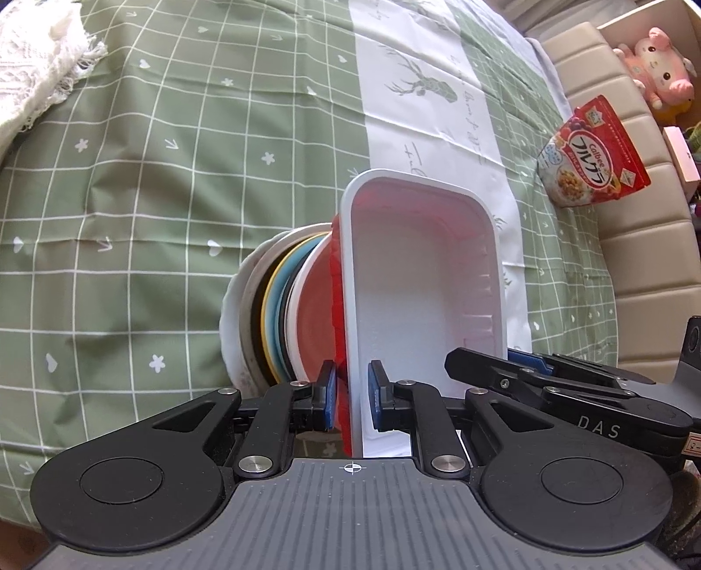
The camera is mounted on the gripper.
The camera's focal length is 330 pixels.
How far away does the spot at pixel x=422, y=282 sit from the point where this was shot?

It's about 19.6 centimeters away.

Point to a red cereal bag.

x=596, y=153

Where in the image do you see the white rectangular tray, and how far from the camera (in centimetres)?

x=420, y=281, 19.6 centimeters

